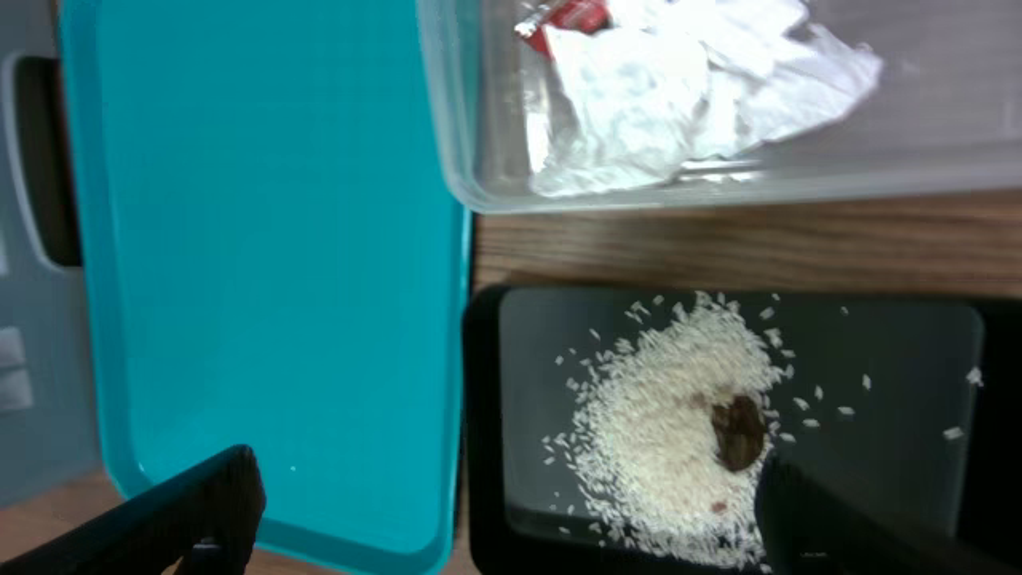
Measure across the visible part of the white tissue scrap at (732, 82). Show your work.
Physical size: about 14.3 cm
Edge pixels: (569, 99), (882, 68)
Size in the image = sqrt((882 - 569)^2 + (99 - 68)^2) = 315 px
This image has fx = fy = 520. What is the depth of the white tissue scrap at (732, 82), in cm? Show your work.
Depth = focal length * physical size / size in the image = 520 * 14.3 / 315 = 23.6 cm
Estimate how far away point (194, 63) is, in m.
0.345
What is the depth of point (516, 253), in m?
0.310
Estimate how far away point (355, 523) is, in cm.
37.6
